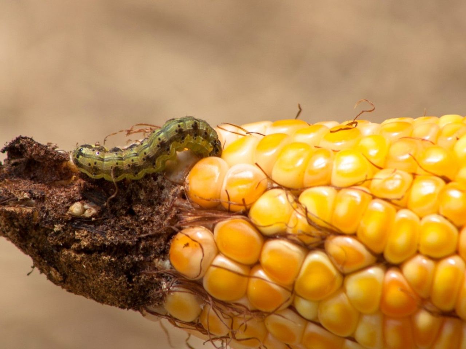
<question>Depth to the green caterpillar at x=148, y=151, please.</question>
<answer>About 4.8 in</answer>
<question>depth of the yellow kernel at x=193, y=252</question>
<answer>About 4.6 in</answer>
